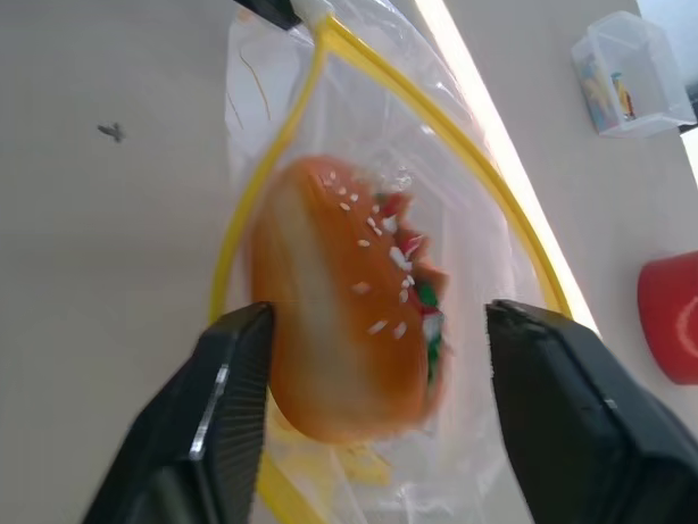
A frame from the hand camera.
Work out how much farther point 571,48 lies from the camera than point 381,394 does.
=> By about 0.353 meters.
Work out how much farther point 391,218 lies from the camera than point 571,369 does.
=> By about 0.049 meters.
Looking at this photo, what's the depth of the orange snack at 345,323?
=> The depth is 0.099 meters.
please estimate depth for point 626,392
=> Estimated at 0.063 meters.
